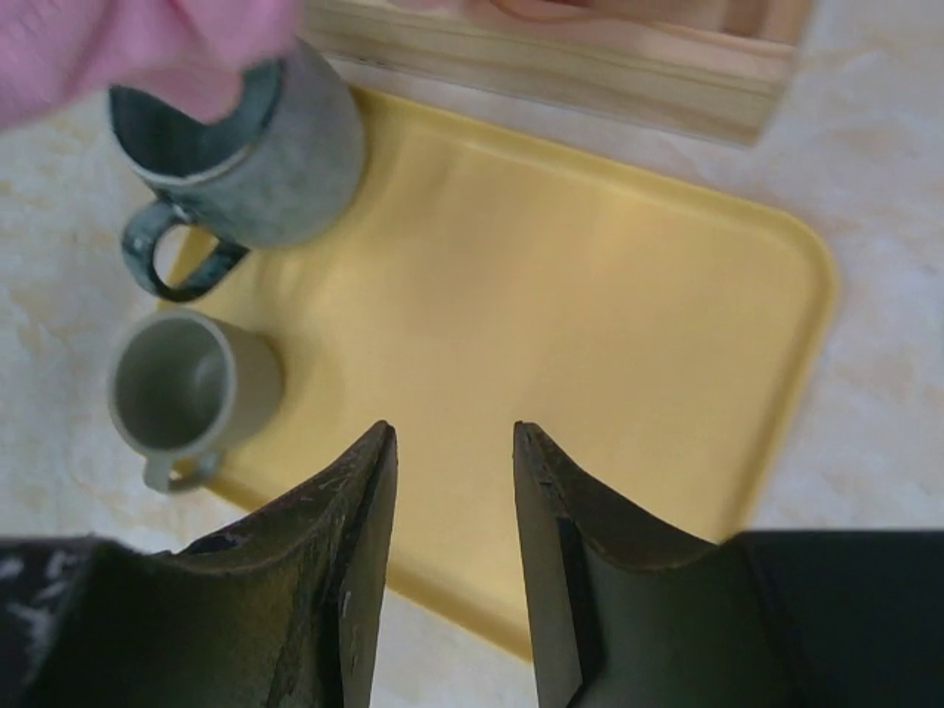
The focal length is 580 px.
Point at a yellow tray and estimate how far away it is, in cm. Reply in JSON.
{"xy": [506, 276], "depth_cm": 27.8}
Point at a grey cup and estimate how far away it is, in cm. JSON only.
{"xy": [267, 176], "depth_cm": 23.0}
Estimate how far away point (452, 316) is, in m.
0.282
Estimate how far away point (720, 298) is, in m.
0.254
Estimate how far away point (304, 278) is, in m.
0.303
